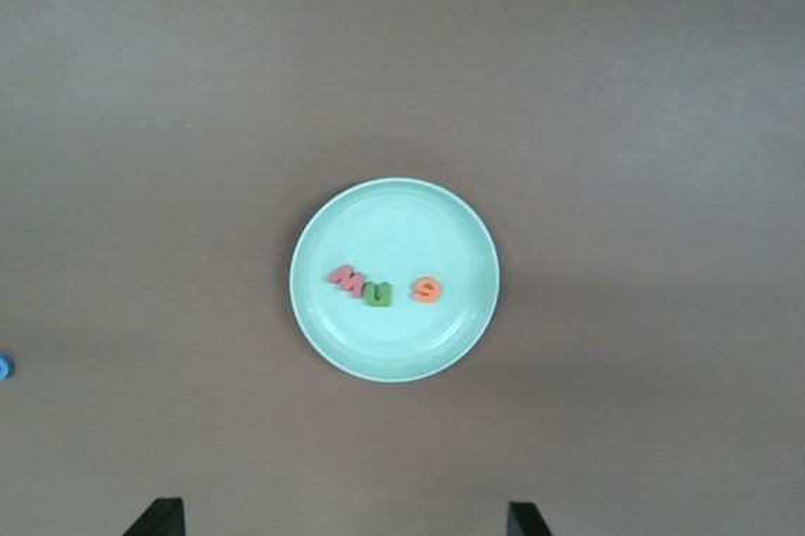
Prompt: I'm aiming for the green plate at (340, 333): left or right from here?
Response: left

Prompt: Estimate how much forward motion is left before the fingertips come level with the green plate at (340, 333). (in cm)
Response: 38.6 centimetres

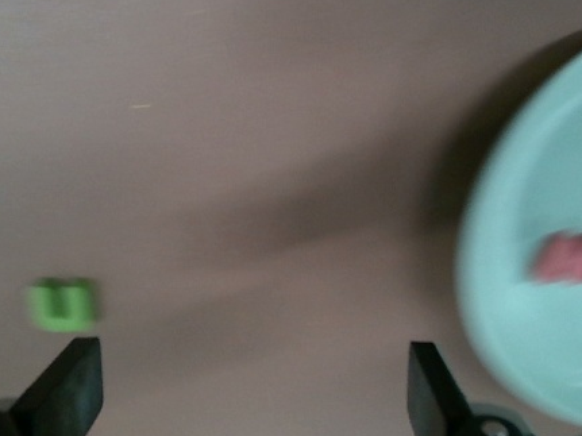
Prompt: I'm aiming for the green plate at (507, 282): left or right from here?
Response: right

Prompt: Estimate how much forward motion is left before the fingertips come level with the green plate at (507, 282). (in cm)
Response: 6.8 centimetres

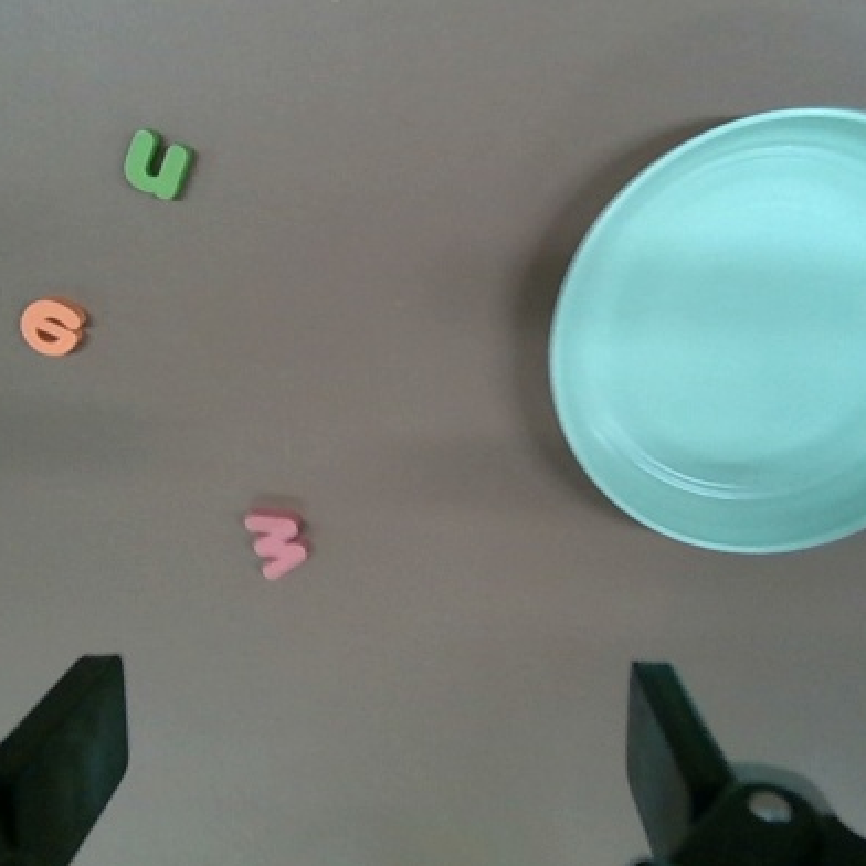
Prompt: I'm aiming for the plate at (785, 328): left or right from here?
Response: right

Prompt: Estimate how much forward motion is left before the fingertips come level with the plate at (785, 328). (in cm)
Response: 22.5 centimetres

